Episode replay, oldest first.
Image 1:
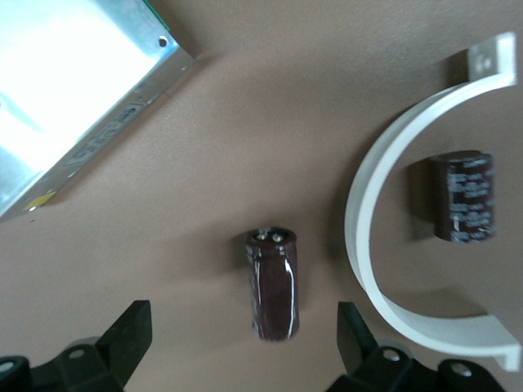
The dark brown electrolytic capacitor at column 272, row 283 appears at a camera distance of 17.6 cm.
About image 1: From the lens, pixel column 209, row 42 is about 16.8 cm away.
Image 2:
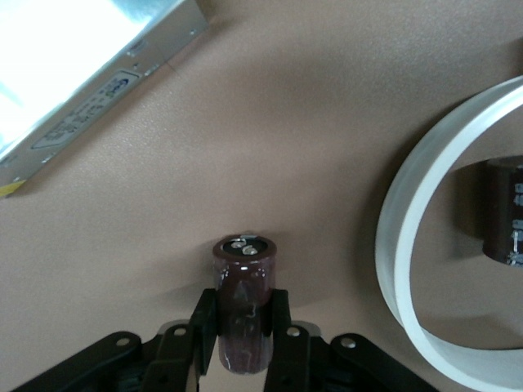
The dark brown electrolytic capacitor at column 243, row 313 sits 14.1 cm from the camera.
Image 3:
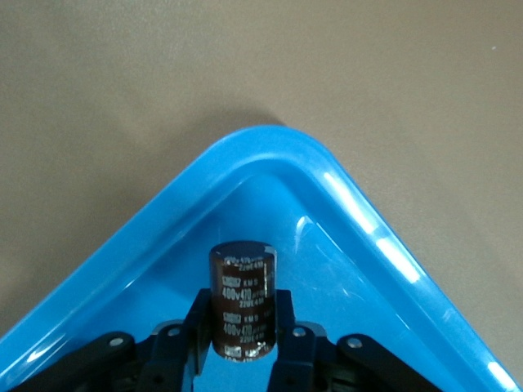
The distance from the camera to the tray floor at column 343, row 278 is 17.5 cm.
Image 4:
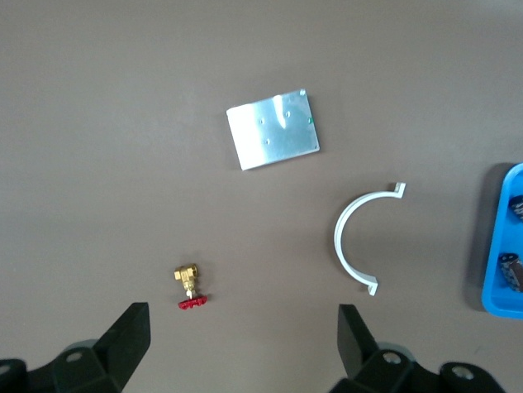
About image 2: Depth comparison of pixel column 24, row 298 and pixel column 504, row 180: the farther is pixel column 24, row 298.
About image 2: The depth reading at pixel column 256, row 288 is 13.9 cm.
